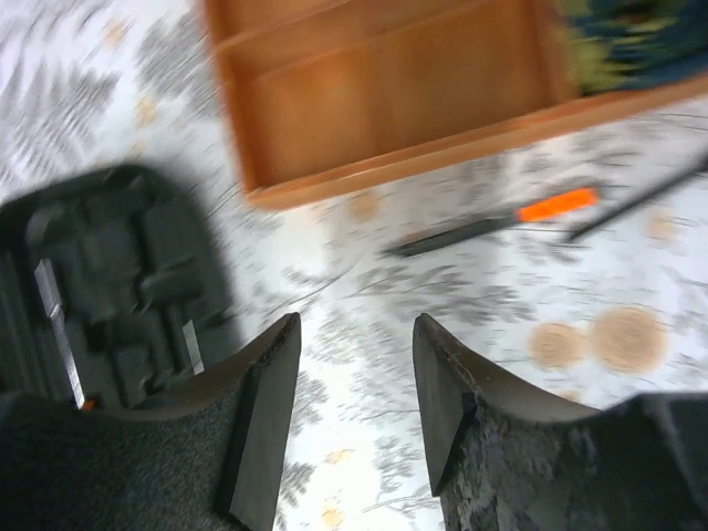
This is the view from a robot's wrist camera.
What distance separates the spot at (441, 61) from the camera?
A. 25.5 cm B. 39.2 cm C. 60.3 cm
A. 25.5 cm
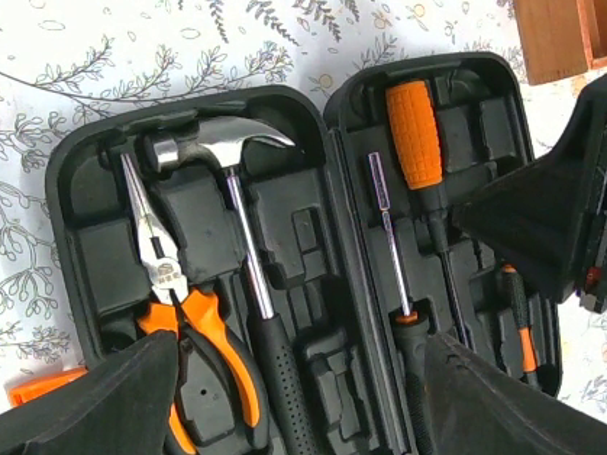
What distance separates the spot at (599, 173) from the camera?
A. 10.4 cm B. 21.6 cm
B. 21.6 cm
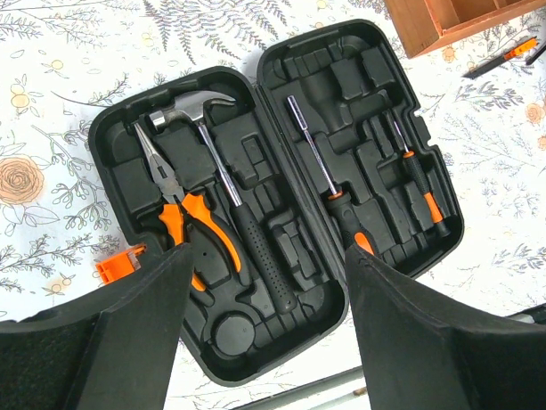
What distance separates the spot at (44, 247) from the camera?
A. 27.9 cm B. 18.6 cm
A. 27.9 cm
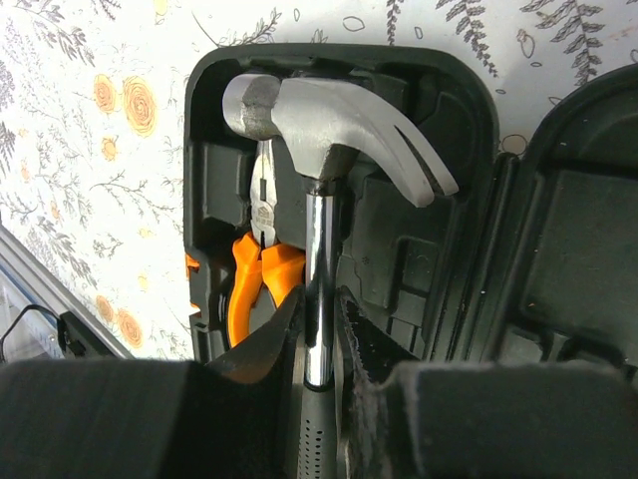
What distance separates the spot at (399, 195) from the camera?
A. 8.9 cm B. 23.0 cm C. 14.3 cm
C. 14.3 cm
